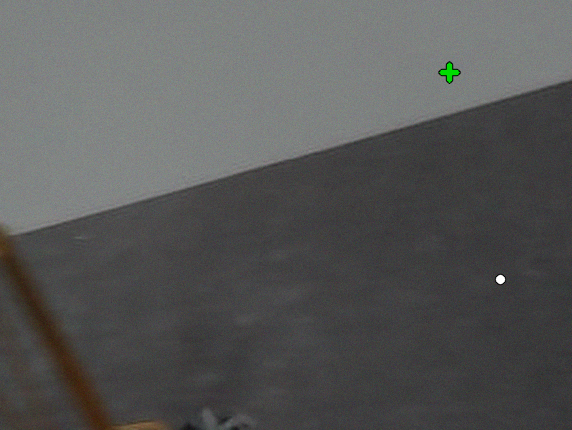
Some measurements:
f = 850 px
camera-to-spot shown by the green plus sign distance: 76.2 cm
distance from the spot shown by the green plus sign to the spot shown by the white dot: 29.8 cm
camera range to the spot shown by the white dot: 51.1 cm
